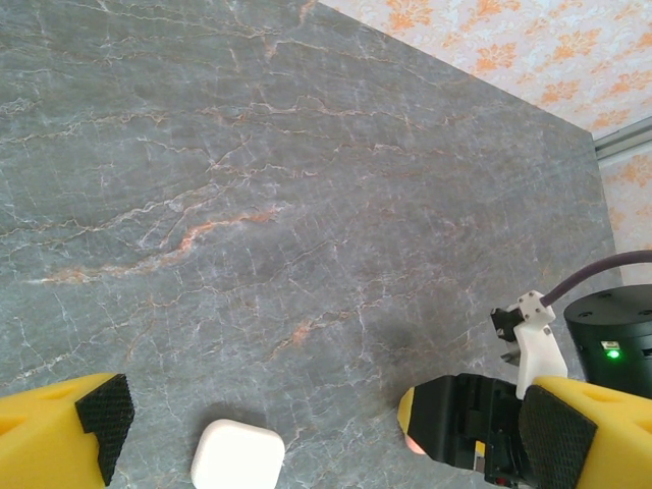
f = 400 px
Need the closer of pixel x=465, y=414 and pixel x=543, y=465 to the camera.
1. pixel x=543, y=465
2. pixel x=465, y=414
-> 1
the depth at pixel x=305, y=169?
1. 14.2 in
2. 6.7 in
3. 3.1 in
4. 30.3 in
-> 1
hey which is further back, pixel x=333, y=317 or pixel x=31, y=144
1. pixel x=333, y=317
2. pixel x=31, y=144
-> 1
How far does the camera sit from pixel x=261, y=326?
1. 5.6 in
2. 2.6 in
3. 12.1 in
4. 26.2 in
-> 3
I need to know: is pixel x=525, y=386 over 5 in from the camera?
1. Yes
2. No
-> 1
What's the as-the-crow-flies distance from pixel x=31, y=144 to pixel x=465, y=414?
1. 7.0 in
2. 13.4 in
-> 2
